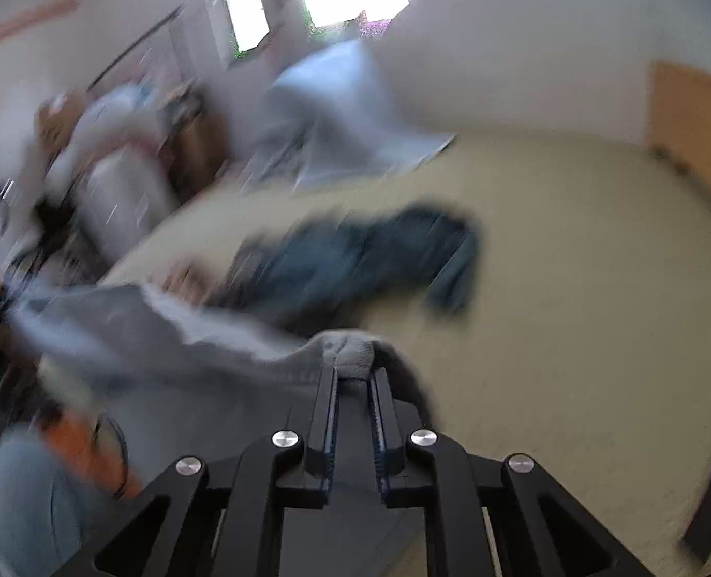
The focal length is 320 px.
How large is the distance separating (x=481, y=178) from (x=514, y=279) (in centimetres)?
43.5

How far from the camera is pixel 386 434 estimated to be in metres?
0.08

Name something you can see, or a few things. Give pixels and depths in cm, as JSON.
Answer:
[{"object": "bed", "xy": [566, 298], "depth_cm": 41.4}]

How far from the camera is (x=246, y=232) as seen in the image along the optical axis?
810 mm

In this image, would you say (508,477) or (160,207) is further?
(160,207)

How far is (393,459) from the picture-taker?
75 mm

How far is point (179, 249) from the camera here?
844 millimetres

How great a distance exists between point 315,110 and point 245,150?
0.81 metres

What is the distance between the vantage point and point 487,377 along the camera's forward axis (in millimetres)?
353

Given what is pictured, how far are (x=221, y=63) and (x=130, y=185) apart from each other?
86.3 cm

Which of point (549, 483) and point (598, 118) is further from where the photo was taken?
point (598, 118)

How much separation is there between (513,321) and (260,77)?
1.63m

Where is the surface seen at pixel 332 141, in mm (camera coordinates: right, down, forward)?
(-80, -529, 1060)

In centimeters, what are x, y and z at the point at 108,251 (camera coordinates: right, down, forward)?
(-138.5, -21.5, 139.4)

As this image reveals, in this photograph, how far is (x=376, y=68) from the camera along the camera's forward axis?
1.16 metres

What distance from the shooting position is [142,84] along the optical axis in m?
1.11

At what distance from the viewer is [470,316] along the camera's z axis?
434 millimetres

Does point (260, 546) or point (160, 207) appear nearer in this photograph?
point (260, 546)
